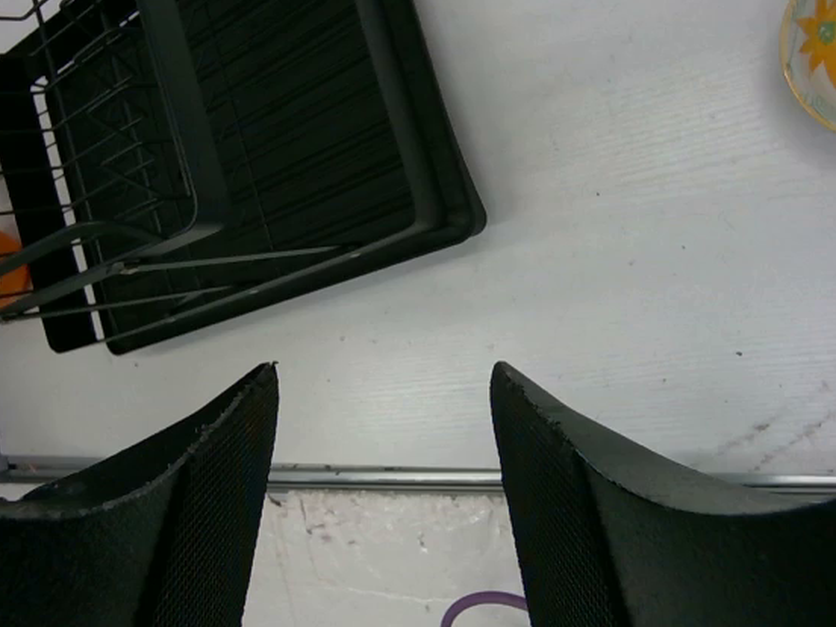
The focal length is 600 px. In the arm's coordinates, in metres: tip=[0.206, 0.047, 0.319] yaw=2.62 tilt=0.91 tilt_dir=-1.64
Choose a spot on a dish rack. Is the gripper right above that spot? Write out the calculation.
Dish rack: at (191, 123)
Going straight down, the gripper lands at: (602, 277)
Error right in the image ≈ -0.104 m
Error up in the image ≈ 0.073 m
Image right, in the arm's axes = (cos(yaw), sin(yaw)) = (cos(2.62), sin(2.62)) = (-0.867, 0.498)
Image up, in the arm's axes = (-sin(yaw), cos(yaw)) = (-0.498, -0.867)
Move = error right × image right + error up × image up = -0.104 × (-0.867, 0.498) + 0.073 × (-0.498, -0.867) = (0.054, -0.115) m
Goal = tip + move = (0.206, 0.047) + (0.054, -0.115) = (0.260, -0.068) m
Distance to move = √(0.054² + (-0.115)²) = 0.127 m
Lined up (within 0.02 m)? 0.127 ≥ 0.02, so no
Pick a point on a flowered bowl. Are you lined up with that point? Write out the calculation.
Flowered bowl: at (821, 37)
Going straight down, the gripper lands at: (602, 277)
Error right in the image ≈ 0.118 m
Error up in the image ≈ 0.143 m
Image right, in the arm's axes = (cos(yaw), sin(yaw)) = (cos(2.62), sin(2.62)) = (-0.867, 0.498)
Image up, in the arm's axes = (-sin(yaw), cos(yaw)) = (-0.498, -0.867)
Move = error right × image right + error up × image up = 0.118 × (-0.867, 0.498) + 0.143 × (-0.498, -0.867) = (-0.174, -0.065) m
Goal = tip + move = (0.206, 0.047) + (-0.174, -0.065) = (0.032, -0.018) m
Distance to move = √((-0.174)² + (-0.065)²) = 0.186 m
Lined up (within 0.02 m)? 0.186 ≥ 0.02, so no
